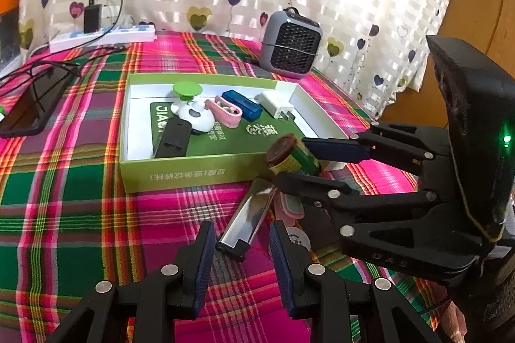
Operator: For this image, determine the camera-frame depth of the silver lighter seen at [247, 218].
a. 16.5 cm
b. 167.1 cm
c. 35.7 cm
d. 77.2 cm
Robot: a
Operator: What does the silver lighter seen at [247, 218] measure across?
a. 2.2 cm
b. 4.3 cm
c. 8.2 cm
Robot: a
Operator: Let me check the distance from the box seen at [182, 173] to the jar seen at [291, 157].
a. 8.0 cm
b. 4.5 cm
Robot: a
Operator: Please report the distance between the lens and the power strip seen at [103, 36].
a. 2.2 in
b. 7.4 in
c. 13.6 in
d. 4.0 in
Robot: c
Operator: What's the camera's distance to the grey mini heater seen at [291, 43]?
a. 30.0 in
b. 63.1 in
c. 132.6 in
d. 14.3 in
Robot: d
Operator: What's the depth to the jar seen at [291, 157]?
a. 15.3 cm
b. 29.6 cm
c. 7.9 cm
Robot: a
